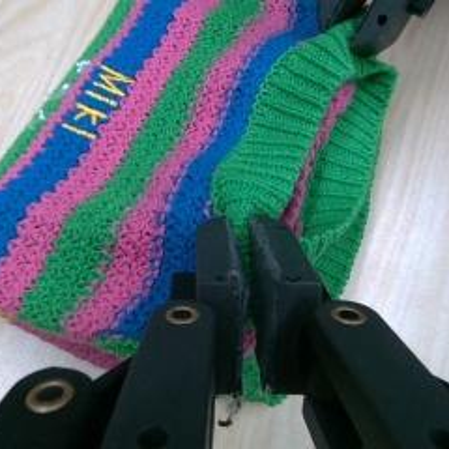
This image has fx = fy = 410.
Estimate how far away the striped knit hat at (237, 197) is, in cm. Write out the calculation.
Physical size ≈ 12.6 cm
Endpoints: (45, 105), (353, 253)
Apparent size = √((353 - 45)² + (253 - 105)²) = 342 px
Distance = focal length × physical size / apparent size = 410 × 12.6 / 342 = 15.1 cm
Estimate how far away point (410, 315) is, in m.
0.149
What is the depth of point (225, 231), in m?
0.095
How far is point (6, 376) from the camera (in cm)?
13.9
